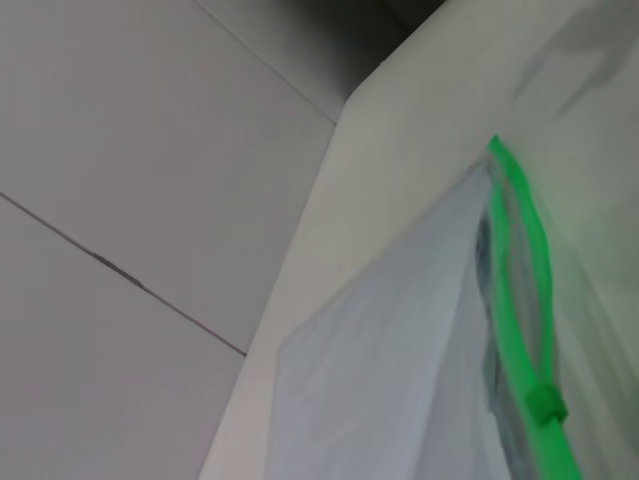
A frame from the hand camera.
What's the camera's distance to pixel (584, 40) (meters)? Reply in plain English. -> Estimated at 0.383 m.
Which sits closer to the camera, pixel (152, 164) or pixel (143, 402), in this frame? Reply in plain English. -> Should be pixel (143, 402).
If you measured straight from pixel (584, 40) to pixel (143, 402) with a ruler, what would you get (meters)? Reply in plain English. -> It's about 0.409 m.
